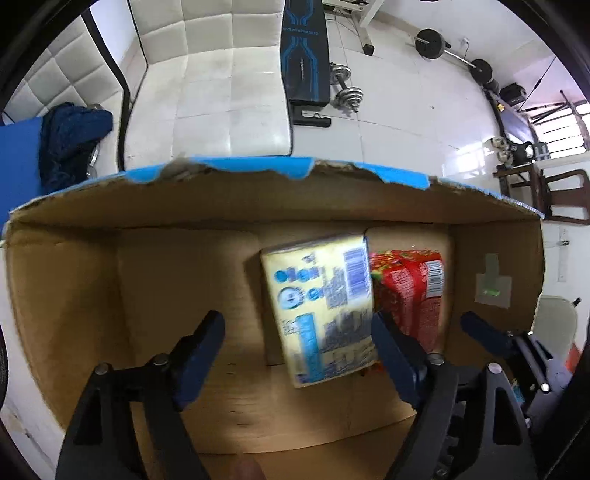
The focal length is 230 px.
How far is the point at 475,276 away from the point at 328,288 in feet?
0.550

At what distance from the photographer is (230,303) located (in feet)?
0.547

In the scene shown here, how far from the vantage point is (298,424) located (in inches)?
7.39

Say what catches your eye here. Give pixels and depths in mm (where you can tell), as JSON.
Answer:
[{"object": "red soft pack", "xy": [409, 295], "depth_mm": 158}, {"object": "wooden stand", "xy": [542, 192]}, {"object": "dark blue cloth", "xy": [70, 140]}, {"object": "open cardboard box", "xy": [92, 281]}]

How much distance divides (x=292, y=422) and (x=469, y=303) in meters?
0.227

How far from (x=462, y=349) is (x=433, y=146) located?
4.236ft

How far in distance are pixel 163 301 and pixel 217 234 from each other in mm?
74

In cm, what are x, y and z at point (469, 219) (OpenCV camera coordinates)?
(16.0, -2.8, 16.2)

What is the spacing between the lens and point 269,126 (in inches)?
19.06

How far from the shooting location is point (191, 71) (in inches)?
17.04

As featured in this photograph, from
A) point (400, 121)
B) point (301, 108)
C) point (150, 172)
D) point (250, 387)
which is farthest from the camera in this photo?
point (400, 121)

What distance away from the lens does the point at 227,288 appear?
165mm

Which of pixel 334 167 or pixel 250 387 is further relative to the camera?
pixel 250 387

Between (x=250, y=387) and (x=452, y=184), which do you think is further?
(x=250, y=387)

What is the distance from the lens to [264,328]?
17.6 centimetres

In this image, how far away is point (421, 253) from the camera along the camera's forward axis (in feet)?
0.589

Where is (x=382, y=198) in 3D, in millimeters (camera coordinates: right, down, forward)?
(46, -27, 113)

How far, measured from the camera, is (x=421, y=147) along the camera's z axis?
103.1 centimetres
